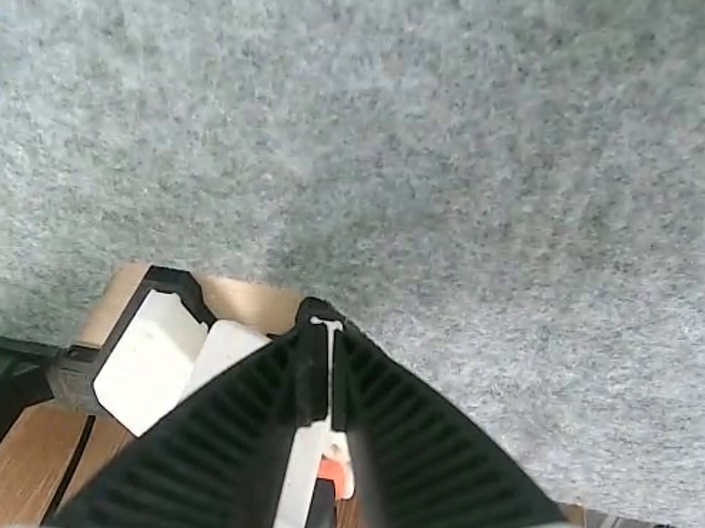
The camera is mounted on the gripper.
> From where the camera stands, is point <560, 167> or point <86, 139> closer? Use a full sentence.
For point <560, 167> versus point <86, 139>, closer to the camera is point <560, 167>.
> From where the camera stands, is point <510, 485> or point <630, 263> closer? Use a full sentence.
For point <510, 485> versus point <630, 263>, closer to the camera is point <510, 485>.
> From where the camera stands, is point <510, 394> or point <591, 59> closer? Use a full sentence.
For point <510, 394> versus point <591, 59>, closer to the camera is point <591, 59>.
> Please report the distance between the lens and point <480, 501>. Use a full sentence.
From the viewpoint of this photo, point <480, 501> is 0.087 m away.
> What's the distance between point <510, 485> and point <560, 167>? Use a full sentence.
The actual distance between point <510, 485> and point <560, 167> is close to 0.095 m.
